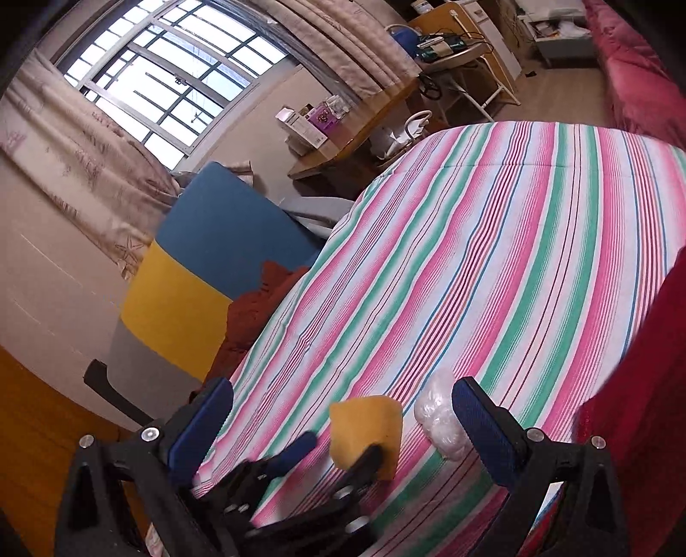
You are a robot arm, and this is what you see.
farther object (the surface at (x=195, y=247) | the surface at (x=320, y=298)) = The surface at (x=195, y=247).
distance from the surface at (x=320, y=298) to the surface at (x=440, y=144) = 34.3cm.
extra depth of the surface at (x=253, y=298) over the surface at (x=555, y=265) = 41.1cm.
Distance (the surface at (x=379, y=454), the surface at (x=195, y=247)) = 92.3cm.
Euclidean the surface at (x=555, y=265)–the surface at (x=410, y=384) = 16.5cm.
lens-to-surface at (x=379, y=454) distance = 15.4cm.
